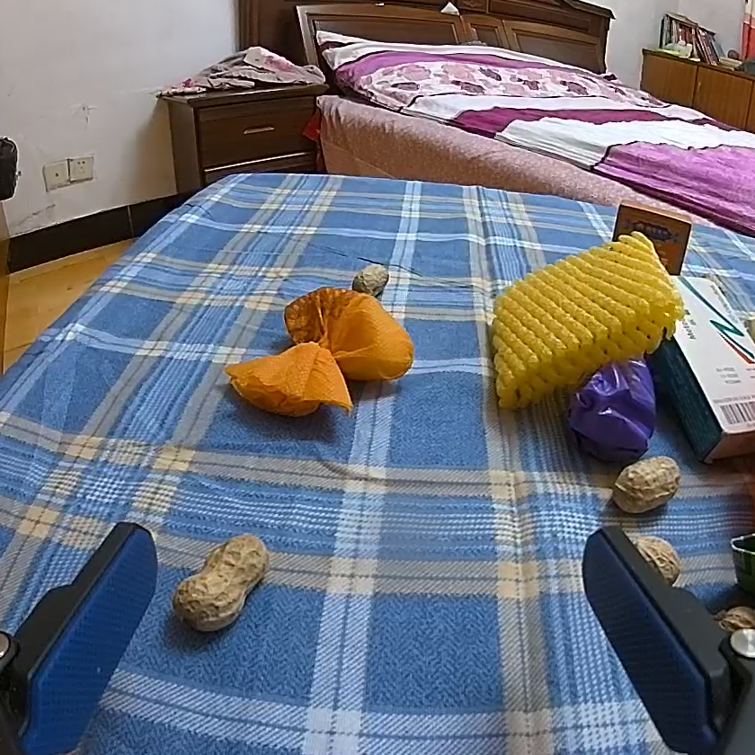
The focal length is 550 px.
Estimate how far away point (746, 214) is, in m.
0.741
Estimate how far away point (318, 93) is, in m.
1.652
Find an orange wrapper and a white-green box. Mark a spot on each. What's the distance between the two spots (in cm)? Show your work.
Orange wrapper: at (326, 357), depth ≈ 20.8 cm
White-green box: at (713, 393), depth ≈ 18.6 cm
Gap in the image plane ≈ 15.0 cm
Depth gap = 20.8 - 18.6 = 2.2 cm
Total distance = √(gap in the image plane² + depth gap²) = √(15.0² + 2.2²) = 15.2 cm
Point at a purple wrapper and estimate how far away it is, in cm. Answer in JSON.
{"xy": [614, 411], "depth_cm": 17.5}
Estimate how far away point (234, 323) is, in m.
0.258
